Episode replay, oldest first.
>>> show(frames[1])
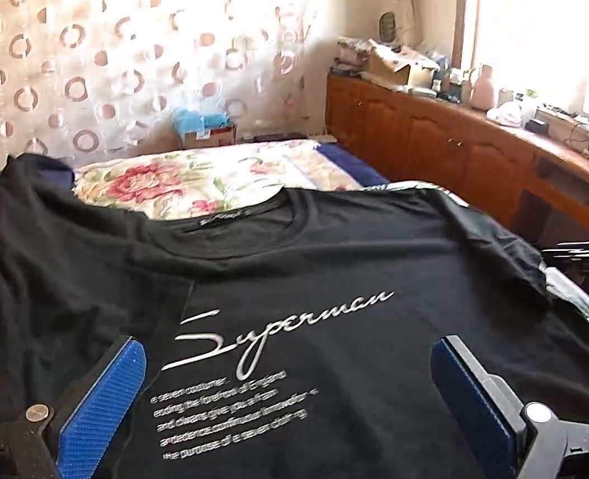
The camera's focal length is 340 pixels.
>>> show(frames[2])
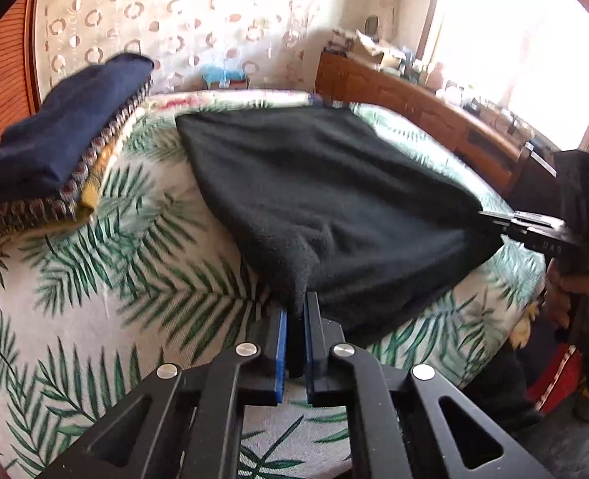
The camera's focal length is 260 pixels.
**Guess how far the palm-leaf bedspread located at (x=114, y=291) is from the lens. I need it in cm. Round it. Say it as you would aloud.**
Fourteen centimetres.

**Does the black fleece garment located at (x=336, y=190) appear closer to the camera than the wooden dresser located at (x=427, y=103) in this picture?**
Yes.

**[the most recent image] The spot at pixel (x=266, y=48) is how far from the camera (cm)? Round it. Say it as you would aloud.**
One hundred sixty-one centimetres.

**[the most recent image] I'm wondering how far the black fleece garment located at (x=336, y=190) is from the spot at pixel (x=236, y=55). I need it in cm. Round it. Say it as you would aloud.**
One hundred ninety-seven centimetres.

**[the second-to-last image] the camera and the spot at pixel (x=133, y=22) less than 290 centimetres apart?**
Yes.

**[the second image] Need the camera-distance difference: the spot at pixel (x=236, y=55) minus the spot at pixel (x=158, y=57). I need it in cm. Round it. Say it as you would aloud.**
Twenty-six centimetres.

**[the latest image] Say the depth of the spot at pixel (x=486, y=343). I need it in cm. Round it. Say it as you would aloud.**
Fifteen centimetres.

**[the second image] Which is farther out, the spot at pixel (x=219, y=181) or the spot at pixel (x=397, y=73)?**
The spot at pixel (x=397, y=73).

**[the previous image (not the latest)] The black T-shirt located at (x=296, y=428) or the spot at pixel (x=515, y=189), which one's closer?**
The black T-shirt located at (x=296, y=428).

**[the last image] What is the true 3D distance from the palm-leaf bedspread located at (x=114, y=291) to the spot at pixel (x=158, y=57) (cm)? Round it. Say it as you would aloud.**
One hundred ninety-seven centimetres.

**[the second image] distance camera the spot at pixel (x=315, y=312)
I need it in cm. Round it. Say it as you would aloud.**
Ten centimetres.

